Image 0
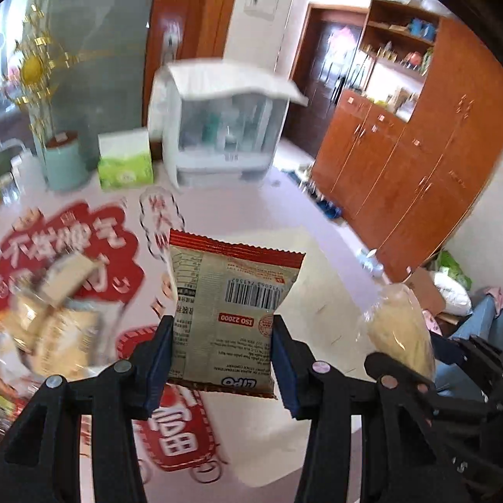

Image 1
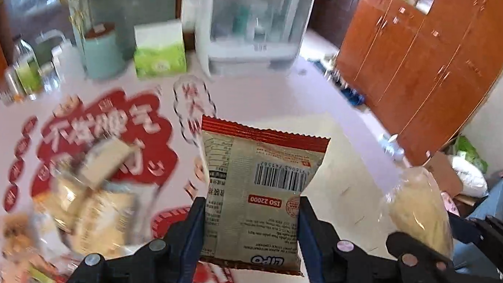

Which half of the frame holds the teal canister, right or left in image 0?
left
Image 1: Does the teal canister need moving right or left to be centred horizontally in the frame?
right
